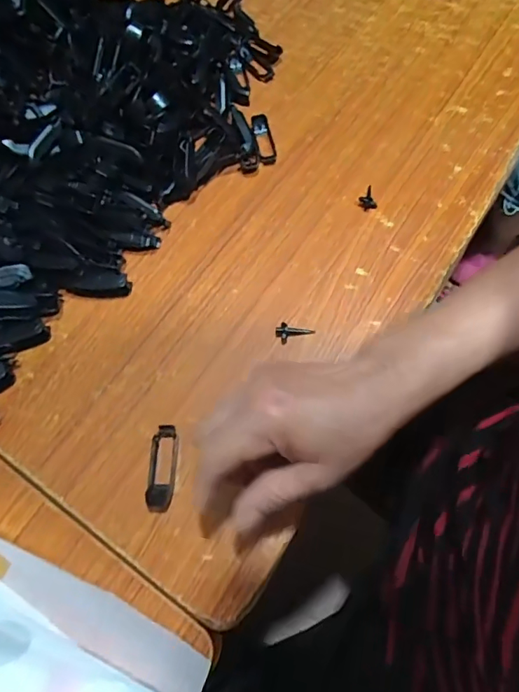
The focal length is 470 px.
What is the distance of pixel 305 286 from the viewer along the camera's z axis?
399 millimetres

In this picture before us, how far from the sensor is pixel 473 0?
0.501 metres

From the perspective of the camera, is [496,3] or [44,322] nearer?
[44,322]

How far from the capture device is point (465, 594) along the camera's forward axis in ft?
0.999

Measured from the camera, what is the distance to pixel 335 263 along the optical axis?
40.1 cm

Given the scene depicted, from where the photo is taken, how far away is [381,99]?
1.516 ft

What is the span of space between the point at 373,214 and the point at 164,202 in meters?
0.193

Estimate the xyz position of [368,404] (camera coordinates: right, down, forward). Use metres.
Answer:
(0.062, 0.033, 0.266)

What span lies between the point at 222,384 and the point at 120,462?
0.093 m

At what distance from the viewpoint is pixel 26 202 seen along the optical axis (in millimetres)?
418

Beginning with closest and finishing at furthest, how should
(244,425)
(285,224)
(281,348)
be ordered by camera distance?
1. (244,425)
2. (281,348)
3. (285,224)

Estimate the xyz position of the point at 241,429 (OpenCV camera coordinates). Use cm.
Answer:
(-0.9, 4.4, 25.7)

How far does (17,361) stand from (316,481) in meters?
0.271

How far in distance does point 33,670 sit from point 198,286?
0.276 meters

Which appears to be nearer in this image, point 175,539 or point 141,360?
point 175,539

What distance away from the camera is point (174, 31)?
0.455 metres

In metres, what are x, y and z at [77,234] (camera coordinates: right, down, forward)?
(-0.151, -0.094, 0.404)

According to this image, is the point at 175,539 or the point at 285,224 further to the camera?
the point at 285,224

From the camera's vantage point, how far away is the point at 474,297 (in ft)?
0.998

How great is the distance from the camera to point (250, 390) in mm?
279

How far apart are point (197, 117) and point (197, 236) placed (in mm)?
125

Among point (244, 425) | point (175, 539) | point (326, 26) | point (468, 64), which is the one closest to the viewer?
point (244, 425)

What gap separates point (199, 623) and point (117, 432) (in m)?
0.143
